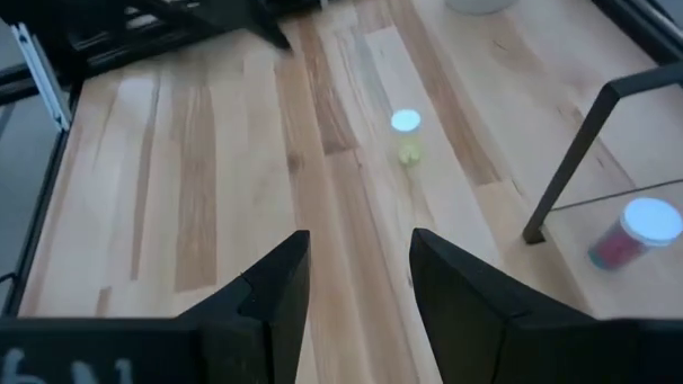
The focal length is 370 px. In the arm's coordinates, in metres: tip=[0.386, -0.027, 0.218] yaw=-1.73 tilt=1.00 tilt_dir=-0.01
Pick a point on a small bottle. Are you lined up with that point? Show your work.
Small bottle: at (646, 230)
Where the gripper would land if lowered straight down: (405, 369)
Offset right in the image ≈ 0.144 m
Offset up in the image ≈ 0.048 m
Image right, in the arm's axes = (cos(yaw), sin(yaw)) = (cos(-1.73), sin(-1.73)) = (-0.159, -0.987)
Image up, in the arm's axes = (-sin(yaw), cos(yaw)) = (0.987, -0.159)
Move = offset right × image right + offset up × image up = 0.144 × (-0.159, -0.987) + 0.048 × (0.987, -0.159) = (0.024, -0.150) m
New position = tip + move = (0.386, -0.027) + (0.024, -0.150) = (0.410, -0.177) m
Length of the move = √(0.024² + (-0.150)²) = 0.152 m
Lined up (within 0.02 m)? 0.152 ≥ 0.02, so no
